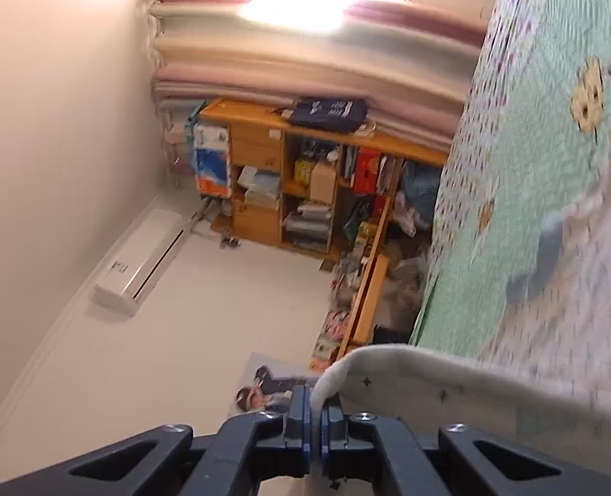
camera-to-point at (x=163, y=363) distance: 234.2 cm.
distance camera to the point at (x=494, y=460): 7.0 cm.
the point at (x=276, y=429) depth: 9.6 cm.
the point at (x=16, y=333) depth value: 200.3 cm.
estimated depth of the point at (x=528, y=205): 46.3 cm.
